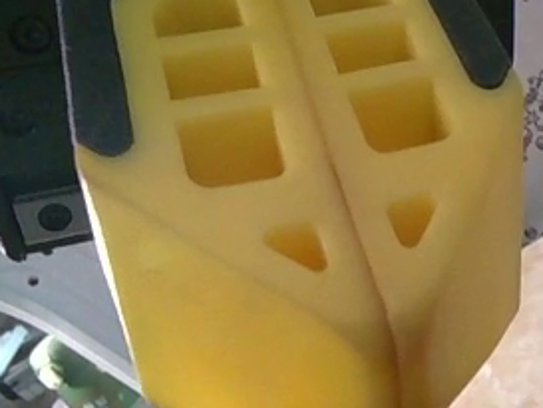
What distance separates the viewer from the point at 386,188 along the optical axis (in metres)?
0.080

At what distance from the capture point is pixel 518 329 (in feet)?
1.979

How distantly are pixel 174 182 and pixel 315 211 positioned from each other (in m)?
0.015

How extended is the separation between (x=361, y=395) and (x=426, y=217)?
0.019 meters

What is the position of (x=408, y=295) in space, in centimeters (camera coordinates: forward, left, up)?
(7.2, -1.3, -0.9)

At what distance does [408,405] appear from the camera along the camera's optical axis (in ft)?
0.247

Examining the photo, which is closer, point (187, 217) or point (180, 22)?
point (187, 217)

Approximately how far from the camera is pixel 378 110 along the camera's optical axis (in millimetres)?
90

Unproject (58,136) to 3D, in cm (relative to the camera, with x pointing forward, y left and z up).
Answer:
(14.2, 3.6, 1.2)

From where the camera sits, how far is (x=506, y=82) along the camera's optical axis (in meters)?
0.088

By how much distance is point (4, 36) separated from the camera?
129 millimetres

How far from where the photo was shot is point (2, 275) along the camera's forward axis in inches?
18.27

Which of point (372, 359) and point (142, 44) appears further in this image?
point (142, 44)

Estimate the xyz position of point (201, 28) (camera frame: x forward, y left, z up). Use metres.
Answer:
(0.103, 0.009, 0.022)

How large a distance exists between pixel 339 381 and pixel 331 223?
0.015m

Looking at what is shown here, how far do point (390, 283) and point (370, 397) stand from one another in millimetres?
11

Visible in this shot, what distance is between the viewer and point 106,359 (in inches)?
18.50

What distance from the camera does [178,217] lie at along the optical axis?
0.261 feet
